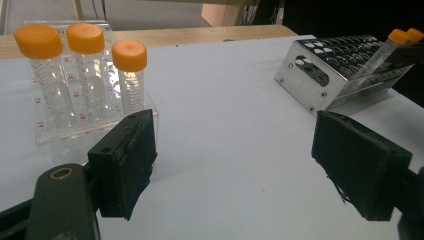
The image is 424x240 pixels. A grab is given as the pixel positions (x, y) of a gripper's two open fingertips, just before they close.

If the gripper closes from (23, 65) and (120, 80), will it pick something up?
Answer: No

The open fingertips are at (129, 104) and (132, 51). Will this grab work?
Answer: No

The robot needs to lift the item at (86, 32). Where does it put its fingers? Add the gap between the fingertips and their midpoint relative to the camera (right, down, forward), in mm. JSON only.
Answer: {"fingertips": [[25, 93], [113, 60]], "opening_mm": 60, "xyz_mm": [-93, -31, 147]}

